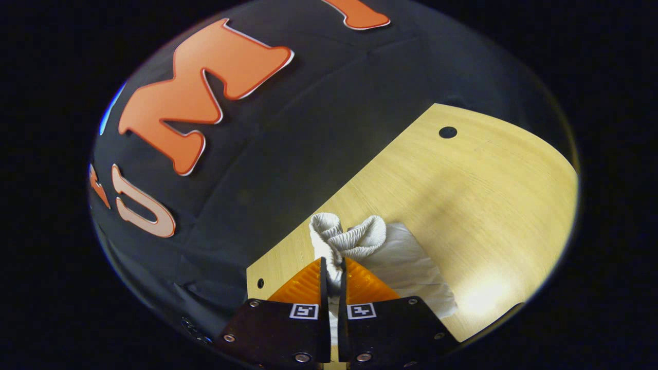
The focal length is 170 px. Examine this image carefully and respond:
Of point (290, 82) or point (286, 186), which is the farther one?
point (286, 186)

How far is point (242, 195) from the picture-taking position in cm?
42.8

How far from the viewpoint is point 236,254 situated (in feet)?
1.68

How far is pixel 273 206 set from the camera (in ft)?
1.55

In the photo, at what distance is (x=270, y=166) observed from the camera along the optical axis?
0.41 m

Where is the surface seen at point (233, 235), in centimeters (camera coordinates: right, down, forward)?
(-33.6, 18.2, 48.2)

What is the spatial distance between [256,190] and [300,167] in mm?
148

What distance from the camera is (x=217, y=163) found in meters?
0.34

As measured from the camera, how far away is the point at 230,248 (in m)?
0.49

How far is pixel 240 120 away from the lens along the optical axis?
301 mm

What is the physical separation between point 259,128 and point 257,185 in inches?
7.05

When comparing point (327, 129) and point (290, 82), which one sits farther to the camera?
point (327, 129)

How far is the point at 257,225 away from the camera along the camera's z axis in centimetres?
49.0

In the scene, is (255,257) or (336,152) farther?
(255,257)

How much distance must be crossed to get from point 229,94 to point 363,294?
42.1cm

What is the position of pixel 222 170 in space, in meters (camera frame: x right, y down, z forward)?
(-0.279, -0.054, 0.361)

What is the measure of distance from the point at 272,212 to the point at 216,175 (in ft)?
0.70

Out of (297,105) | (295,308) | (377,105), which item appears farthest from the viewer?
(377,105)

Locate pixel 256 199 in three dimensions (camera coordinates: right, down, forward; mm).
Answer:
(-215, 35, 448)

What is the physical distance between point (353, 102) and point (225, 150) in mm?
350

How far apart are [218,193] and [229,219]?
0.11 metres

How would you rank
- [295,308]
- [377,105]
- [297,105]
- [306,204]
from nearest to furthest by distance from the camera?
[295,308], [297,105], [377,105], [306,204]

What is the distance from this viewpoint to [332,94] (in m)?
0.34
